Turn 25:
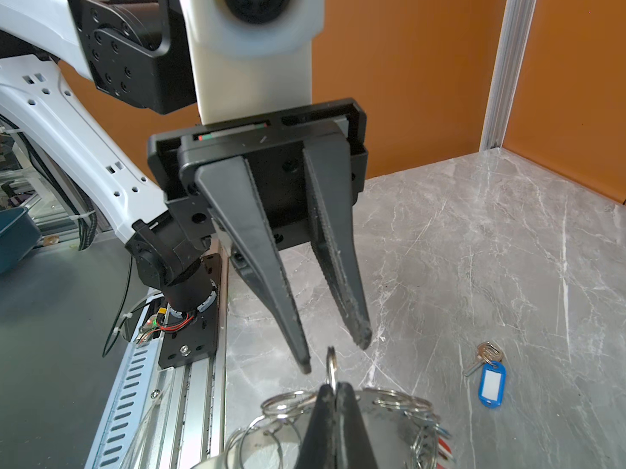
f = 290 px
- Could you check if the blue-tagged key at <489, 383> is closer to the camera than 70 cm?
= Yep.
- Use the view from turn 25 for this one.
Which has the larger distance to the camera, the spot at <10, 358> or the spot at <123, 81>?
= spot at <10, 358>
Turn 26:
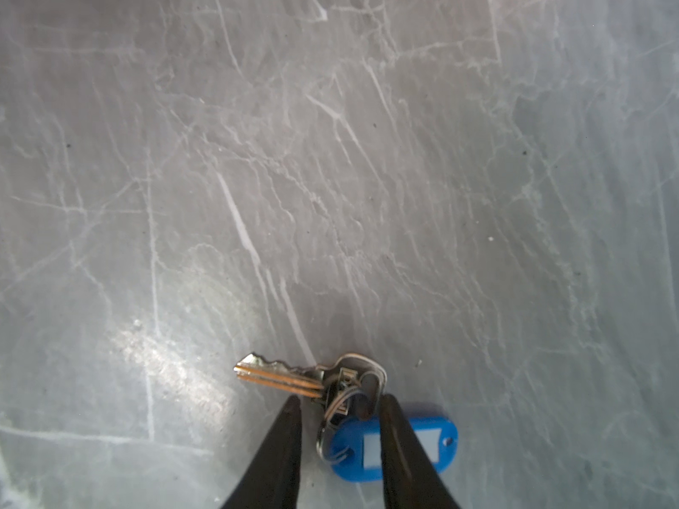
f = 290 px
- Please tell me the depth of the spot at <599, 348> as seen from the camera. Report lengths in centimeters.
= 11.7
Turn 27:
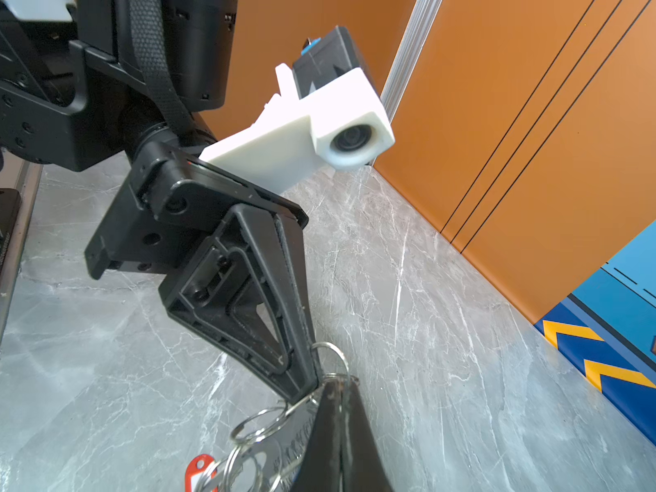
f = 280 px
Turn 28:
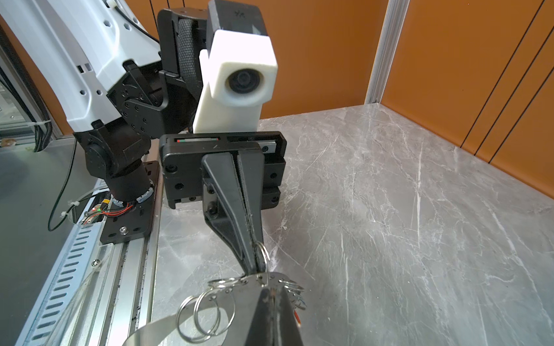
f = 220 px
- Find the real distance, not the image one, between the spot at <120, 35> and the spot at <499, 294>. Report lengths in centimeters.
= 52.9
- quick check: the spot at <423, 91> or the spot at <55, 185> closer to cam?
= spot at <55, 185>
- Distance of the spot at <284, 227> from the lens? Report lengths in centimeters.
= 36.5
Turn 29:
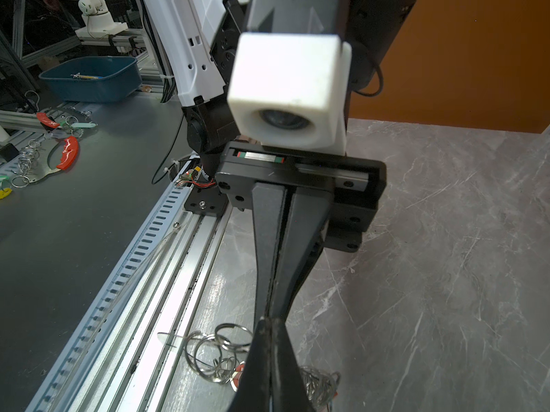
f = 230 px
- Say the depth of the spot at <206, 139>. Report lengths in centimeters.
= 33.9
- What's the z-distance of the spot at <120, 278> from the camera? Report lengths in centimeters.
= 32.1
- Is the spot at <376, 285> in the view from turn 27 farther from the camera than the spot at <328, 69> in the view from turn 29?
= Yep.
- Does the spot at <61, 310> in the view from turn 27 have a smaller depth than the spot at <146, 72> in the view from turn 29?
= Yep.
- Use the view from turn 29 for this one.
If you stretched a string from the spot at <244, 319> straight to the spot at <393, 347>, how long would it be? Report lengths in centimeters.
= 17.5
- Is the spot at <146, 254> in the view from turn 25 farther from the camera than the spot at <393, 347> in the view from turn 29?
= Yep.
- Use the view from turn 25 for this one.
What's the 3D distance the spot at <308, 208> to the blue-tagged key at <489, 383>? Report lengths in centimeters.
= 28.9
